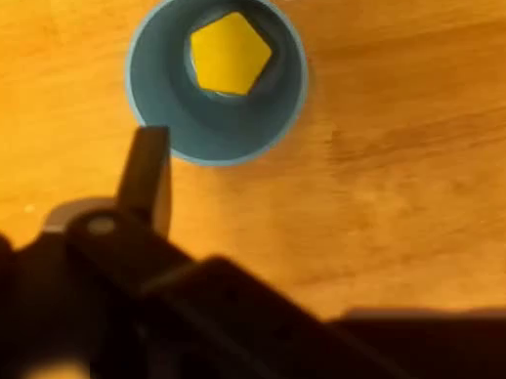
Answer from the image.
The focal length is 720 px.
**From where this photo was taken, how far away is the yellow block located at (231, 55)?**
Close to 37.8 cm.

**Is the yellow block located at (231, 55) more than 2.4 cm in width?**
Yes

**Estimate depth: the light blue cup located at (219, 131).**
Estimated at 35.5 cm.

